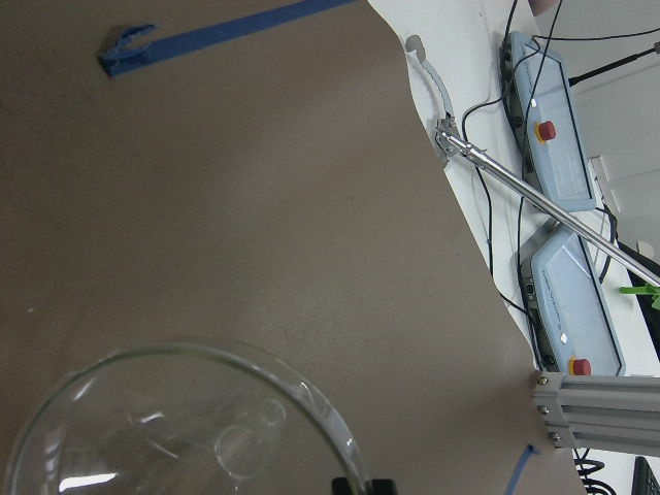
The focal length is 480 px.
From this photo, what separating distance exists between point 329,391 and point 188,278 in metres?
0.11

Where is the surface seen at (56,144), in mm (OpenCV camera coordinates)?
(-113, -44, 198)

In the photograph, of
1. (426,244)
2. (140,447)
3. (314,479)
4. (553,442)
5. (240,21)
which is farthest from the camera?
(553,442)

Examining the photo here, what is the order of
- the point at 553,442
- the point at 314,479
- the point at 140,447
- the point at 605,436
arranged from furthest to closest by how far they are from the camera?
the point at 553,442, the point at 605,436, the point at 314,479, the point at 140,447

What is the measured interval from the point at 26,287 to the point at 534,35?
99.8cm

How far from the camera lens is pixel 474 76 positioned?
0.71 metres

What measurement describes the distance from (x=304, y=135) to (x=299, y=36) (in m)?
0.07

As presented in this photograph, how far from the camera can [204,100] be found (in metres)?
0.25

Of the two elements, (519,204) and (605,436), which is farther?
(519,204)

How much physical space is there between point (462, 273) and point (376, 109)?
0.15 meters

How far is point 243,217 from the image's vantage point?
0.26m

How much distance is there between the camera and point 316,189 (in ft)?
0.98

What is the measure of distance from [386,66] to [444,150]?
0.841 ft

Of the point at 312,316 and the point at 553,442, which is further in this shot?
the point at 553,442

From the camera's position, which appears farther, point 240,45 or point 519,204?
point 519,204

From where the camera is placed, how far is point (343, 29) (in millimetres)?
343

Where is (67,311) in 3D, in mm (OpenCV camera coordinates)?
(-105, 25, 191)

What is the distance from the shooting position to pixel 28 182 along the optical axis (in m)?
0.19

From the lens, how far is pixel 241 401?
236 mm

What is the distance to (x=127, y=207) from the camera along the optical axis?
0.702 ft

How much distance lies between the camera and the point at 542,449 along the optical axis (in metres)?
0.45

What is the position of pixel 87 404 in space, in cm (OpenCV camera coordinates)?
(-9.7, 6.2, 19.1)

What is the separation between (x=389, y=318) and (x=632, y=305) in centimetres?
99.7
